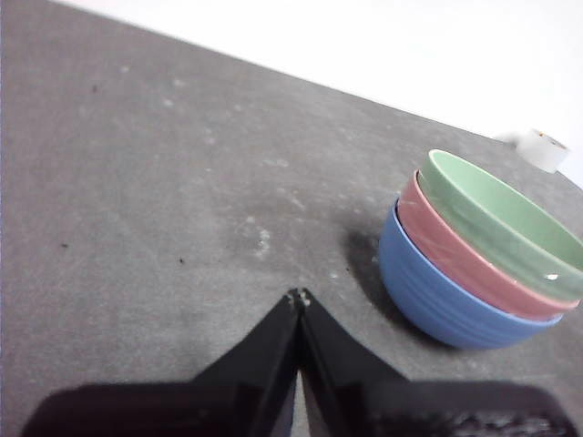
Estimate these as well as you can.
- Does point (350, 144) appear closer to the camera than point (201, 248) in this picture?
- no
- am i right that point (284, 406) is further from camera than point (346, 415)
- yes
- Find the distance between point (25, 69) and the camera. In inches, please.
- Its depth is about 16.1 in.
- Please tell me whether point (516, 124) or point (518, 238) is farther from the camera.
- It's point (516, 124).
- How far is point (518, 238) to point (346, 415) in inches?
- Just about 8.5 in.
